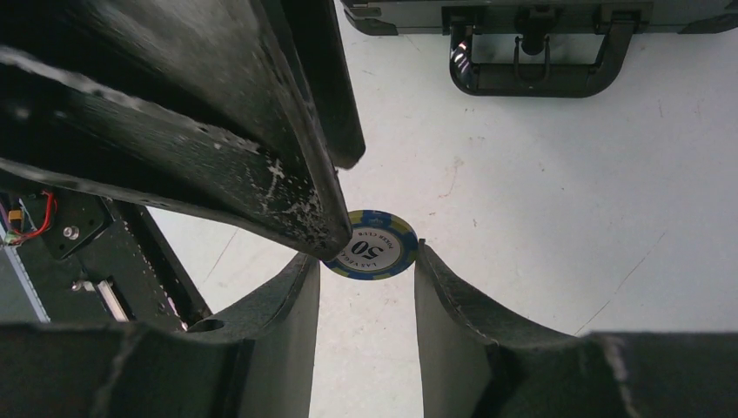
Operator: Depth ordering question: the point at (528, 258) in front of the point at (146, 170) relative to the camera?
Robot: no
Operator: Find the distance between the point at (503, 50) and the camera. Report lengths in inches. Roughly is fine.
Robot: 13
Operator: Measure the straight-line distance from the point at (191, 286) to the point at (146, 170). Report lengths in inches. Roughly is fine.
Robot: 12
